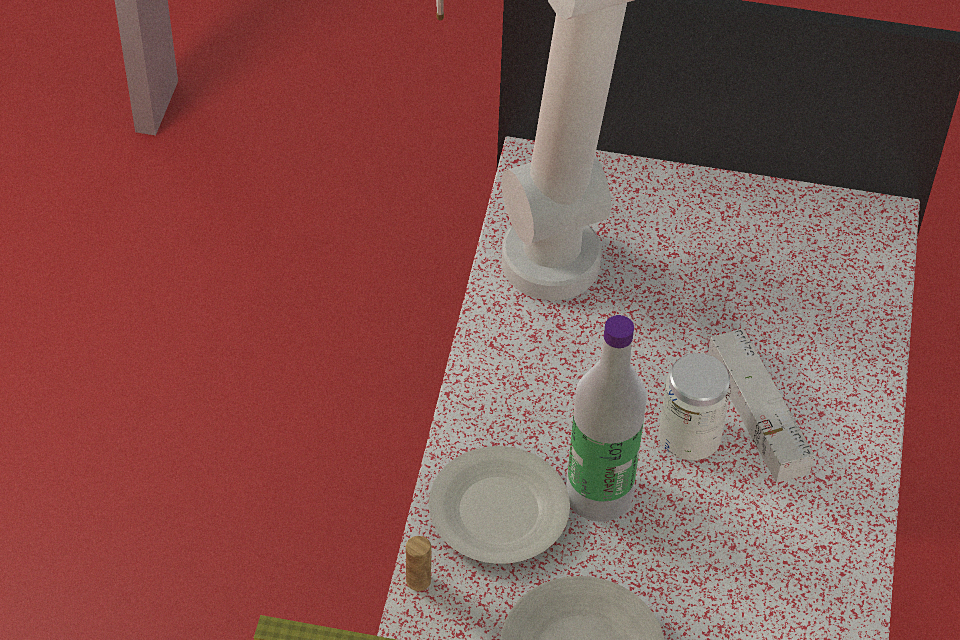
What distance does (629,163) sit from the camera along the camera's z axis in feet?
8.541

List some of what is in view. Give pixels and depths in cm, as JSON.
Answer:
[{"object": "bottle", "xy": [607, 429], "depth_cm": 211.5}, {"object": "jar", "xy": [694, 406], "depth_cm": 222.8}]

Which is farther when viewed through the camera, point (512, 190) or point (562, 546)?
point (512, 190)

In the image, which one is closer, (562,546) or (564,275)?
(562,546)

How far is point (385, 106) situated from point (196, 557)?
1.031 m

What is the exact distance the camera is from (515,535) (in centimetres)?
223.1

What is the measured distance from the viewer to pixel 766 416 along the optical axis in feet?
7.552

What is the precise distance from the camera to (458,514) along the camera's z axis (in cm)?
224.6

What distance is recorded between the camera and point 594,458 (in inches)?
85.06

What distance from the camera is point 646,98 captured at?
8.300 ft

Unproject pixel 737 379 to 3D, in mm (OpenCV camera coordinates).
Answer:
(300, 69, 2335)

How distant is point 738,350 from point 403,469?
984 millimetres

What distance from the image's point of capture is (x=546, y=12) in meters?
2.452

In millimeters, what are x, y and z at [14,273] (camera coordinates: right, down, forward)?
(-806, -80, 3467)

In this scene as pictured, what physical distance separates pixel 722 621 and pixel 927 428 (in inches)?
48.55

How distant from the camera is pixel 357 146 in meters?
3.679

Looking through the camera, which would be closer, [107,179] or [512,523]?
[512,523]

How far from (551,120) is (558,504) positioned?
1.409ft
